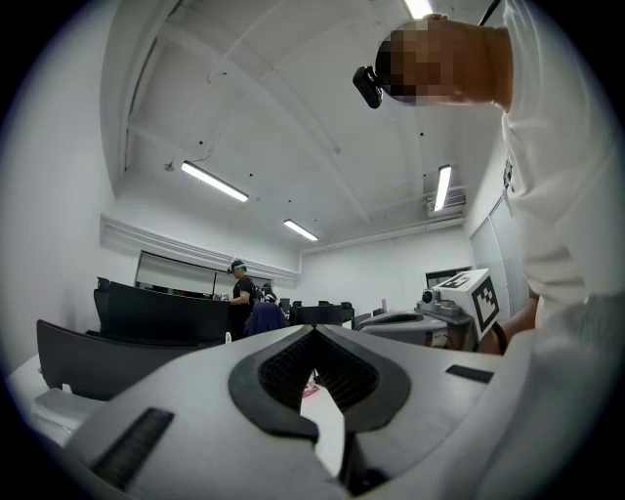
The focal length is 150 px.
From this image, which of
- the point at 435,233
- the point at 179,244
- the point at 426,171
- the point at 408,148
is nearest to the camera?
the point at 408,148

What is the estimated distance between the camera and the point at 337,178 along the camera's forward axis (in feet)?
8.549

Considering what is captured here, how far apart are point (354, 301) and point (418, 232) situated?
252.7cm

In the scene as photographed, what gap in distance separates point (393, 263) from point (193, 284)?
5.050 metres

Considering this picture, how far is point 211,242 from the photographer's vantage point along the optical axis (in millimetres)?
3032

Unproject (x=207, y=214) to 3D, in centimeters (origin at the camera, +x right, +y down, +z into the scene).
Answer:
(-254.8, -84.3, 304.7)

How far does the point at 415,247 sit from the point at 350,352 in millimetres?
4234

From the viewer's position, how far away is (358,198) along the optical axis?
338.6 cm

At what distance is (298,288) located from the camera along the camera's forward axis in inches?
196.21

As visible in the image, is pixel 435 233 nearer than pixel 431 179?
No

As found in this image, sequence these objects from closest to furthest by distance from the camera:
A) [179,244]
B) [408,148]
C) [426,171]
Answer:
[408,148] → [179,244] → [426,171]

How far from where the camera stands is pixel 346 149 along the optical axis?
2.238 m

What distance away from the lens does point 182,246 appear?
2394mm

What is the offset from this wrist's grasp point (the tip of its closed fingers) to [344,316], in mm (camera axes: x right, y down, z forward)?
(739, 1604, 3274)

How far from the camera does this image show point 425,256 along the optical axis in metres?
3.202

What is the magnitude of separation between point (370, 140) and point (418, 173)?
1.263 m

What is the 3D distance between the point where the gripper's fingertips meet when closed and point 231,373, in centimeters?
7.9

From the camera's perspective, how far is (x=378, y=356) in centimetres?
5.4

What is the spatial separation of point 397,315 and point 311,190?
3.292 meters

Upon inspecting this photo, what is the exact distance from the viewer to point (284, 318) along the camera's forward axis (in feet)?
5.765

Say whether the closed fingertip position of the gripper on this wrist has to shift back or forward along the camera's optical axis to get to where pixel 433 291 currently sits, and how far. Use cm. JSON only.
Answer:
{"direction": "forward", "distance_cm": 6.5}

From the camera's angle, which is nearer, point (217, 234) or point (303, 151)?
point (303, 151)

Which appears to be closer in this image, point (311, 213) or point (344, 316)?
point (344, 316)

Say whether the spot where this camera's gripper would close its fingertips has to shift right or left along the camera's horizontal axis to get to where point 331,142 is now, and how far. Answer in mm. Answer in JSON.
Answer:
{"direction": "right", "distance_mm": 283}

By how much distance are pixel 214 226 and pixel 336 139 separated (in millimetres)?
3231

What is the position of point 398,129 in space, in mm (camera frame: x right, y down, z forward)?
(1379, -1948, 1795)

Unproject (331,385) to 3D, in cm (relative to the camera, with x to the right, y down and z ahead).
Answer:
(1.1, 8.7, 7.4)
